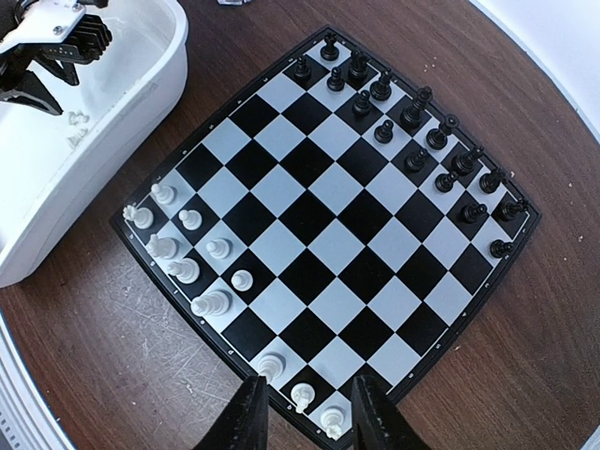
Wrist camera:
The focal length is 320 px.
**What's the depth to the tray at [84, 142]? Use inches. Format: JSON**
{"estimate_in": 7.5}

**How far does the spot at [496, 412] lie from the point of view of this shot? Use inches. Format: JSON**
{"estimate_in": 8.9}

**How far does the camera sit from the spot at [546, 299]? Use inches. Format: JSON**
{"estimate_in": 9.6}

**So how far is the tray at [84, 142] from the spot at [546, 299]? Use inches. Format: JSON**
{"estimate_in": 16.6}

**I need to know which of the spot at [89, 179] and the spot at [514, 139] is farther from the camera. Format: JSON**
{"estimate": "spot at [514, 139]"}

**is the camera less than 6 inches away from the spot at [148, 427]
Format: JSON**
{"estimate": false}

